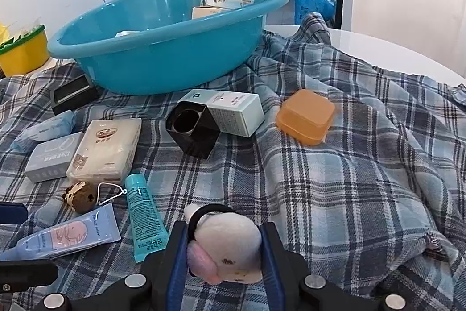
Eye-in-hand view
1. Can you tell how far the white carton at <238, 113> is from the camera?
21.4 cm
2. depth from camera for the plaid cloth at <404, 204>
15.0 cm
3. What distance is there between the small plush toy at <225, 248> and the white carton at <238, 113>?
13.4 cm
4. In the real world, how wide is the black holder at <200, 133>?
4.5 cm
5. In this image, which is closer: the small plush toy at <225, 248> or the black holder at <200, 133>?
The small plush toy
